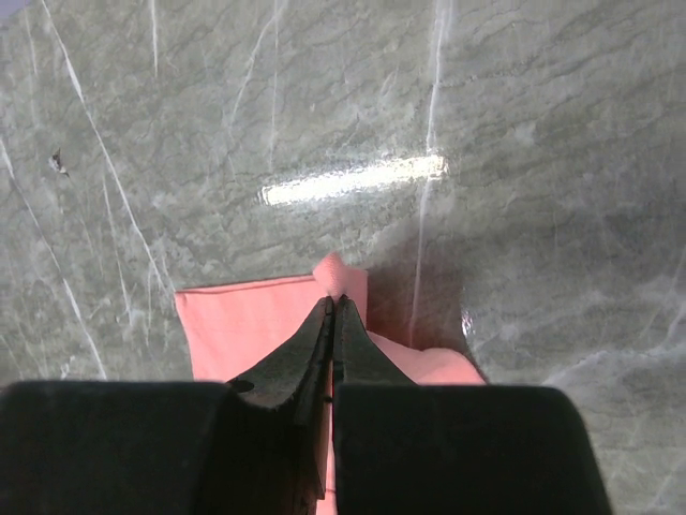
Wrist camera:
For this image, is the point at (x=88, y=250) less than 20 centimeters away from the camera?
no
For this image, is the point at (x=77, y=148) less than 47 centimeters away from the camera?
yes
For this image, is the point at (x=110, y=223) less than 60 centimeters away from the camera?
yes
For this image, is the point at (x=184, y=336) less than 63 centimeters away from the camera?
yes
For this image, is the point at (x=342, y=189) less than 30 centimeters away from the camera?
yes
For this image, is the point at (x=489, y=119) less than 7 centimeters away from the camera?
no
